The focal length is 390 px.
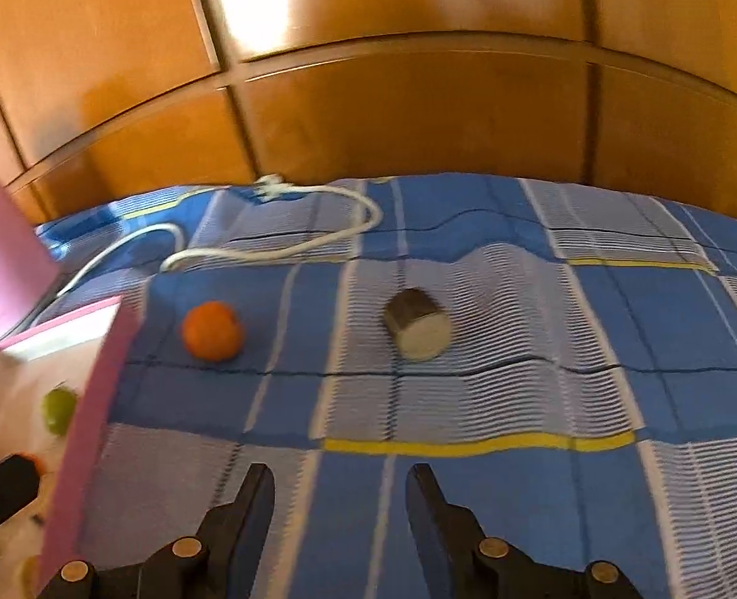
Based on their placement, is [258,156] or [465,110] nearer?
[465,110]

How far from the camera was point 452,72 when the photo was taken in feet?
1.131

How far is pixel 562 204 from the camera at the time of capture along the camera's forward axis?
335mm

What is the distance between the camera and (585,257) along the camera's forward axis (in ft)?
0.896

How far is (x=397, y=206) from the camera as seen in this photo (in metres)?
0.358

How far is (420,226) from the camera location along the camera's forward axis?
325 millimetres

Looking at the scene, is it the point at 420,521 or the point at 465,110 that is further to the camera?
the point at 465,110

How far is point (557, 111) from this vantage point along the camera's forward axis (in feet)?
1.156

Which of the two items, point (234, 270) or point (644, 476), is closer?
point (644, 476)

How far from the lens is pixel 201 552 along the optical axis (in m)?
0.062

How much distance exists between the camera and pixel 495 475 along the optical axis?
0.500 feet

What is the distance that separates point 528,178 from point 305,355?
1.096 ft

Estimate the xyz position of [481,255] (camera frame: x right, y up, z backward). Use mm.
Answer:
(80, 34, -270)

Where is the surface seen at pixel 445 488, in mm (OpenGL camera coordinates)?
(35, -81, -152)

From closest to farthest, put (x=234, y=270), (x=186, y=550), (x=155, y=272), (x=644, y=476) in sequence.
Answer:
(x=186, y=550)
(x=644, y=476)
(x=234, y=270)
(x=155, y=272)

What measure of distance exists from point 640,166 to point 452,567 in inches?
19.23

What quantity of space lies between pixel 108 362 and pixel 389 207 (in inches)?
10.64

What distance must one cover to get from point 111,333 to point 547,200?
38.8 centimetres

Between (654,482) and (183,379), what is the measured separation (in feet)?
0.903

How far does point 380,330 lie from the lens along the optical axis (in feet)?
0.781

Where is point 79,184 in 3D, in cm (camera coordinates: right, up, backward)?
(-40.5, 18.9, -43.0)

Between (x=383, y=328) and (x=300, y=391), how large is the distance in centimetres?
6.5

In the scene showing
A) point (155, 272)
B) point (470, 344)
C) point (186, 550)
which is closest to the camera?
point (186, 550)
